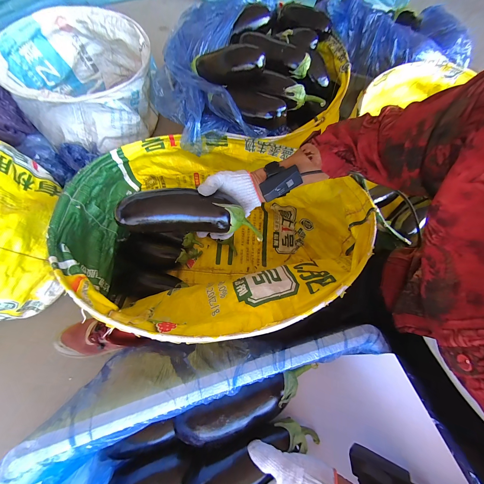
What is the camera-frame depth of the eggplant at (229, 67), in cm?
50.0
